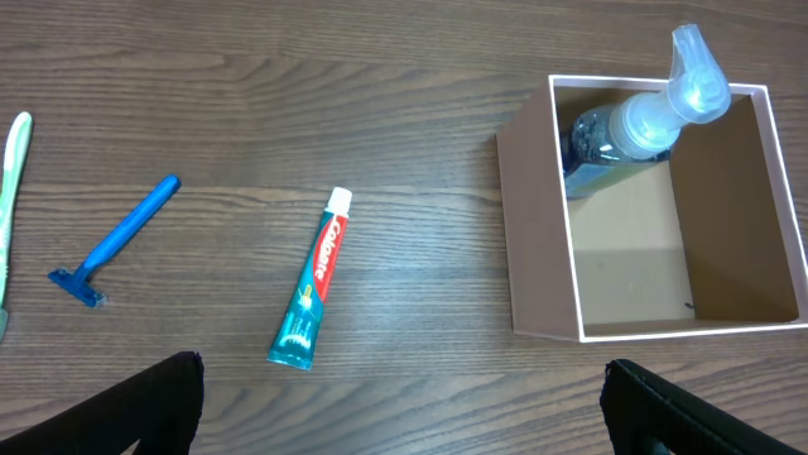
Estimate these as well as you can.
- What would it take, sideways and vertically, for the arm to point at the bottle (cm)? Don't use digits.
- fourteen centimetres to the right / one centimetre up
- Please report the left/right offset of the box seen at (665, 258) from the gripper. I need it in cm. Don't use digits.
- twenty-five centimetres to the right
- The tube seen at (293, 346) within 39 centimetres of the fingers' ends?
- yes
- To center the gripper on the blue razor, go left or right?
- left
- How far does the TCP still need to travel forward to reach the level of the blue razor (cm)? Don't use digits.
- eighteen centimetres
